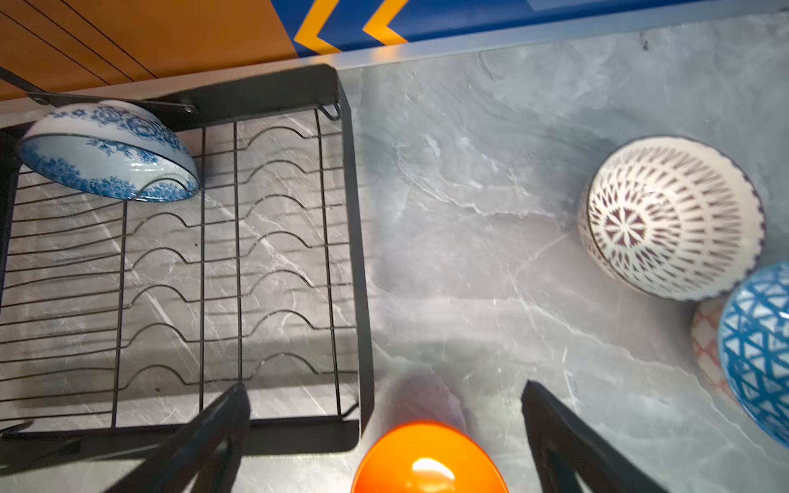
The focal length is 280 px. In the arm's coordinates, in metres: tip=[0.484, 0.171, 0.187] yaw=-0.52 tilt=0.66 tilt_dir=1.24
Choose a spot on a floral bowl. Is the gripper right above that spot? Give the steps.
Floral bowl: at (106, 153)
Going straight down, the gripper lands at: (408, 330)
Gap right in the image ≈ -0.290 m
Gap up in the image ≈ 0.161 m
Image right, in the arm's axes = (cos(yaw), sin(yaw)) = (cos(-0.52), sin(-0.52)) = (0.868, -0.497)
Image up, in the arm's axes = (-sin(yaw), cos(yaw)) = (0.497, 0.868)
Move = gap right * image right + gap up * image up = -0.290 * (0.868, -0.497) + 0.161 * (0.497, 0.868) = (-0.172, 0.284) m
New position = tip + move = (0.484, 0.171) + (-0.172, 0.284) = (0.312, 0.455) m
Length of the move = sqrt((-0.172)^2 + 0.284^2) = 0.332 m
Lined up (within 0.02 m)? 0.332 >= 0.02, so no
